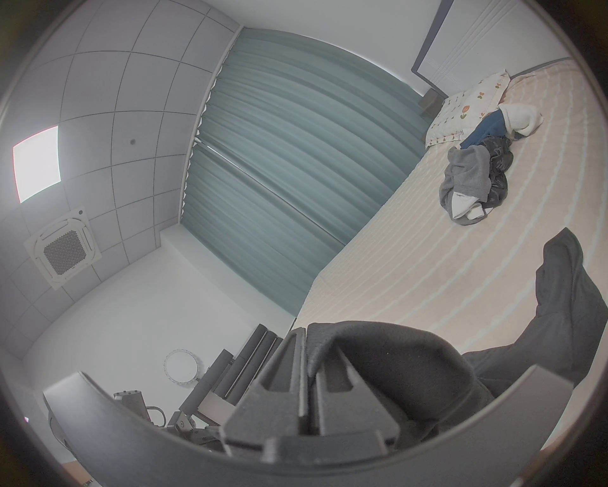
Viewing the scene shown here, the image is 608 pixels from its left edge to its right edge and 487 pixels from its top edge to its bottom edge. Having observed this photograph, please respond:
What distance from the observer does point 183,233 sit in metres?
2.667

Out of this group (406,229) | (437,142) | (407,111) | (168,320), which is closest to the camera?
(406,229)

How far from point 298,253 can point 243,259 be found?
0.979 metres

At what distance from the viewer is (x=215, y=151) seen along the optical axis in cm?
185.4

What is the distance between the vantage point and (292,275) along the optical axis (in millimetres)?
2344

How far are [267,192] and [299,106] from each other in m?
1.009

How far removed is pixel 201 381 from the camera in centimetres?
142.7

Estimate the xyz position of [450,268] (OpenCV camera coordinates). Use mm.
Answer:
(362, 61, 316)

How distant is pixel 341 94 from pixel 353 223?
1318 mm

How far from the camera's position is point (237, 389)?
5.155ft

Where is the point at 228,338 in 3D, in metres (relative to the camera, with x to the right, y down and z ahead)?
(-1.188, 1.495, 2.244)

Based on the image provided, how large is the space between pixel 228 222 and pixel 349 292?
6.956 ft

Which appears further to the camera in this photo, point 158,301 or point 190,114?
point 158,301

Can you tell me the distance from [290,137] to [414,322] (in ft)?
5.967

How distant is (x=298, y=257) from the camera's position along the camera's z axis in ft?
7.094

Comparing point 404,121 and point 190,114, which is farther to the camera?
point 190,114

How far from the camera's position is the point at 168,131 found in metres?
1.445

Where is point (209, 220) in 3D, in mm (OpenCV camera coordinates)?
(-1531, -384, 2439)

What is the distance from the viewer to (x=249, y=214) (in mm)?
2123

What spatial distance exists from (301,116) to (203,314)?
303.9 centimetres

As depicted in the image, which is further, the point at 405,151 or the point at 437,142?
the point at 405,151

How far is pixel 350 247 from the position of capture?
1.337 m

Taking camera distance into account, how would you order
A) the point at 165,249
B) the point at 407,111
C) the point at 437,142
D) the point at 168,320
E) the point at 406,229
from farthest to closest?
1. the point at 165,249
2. the point at 168,320
3. the point at 407,111
4. the point at 437,142
5. the point at 406,229
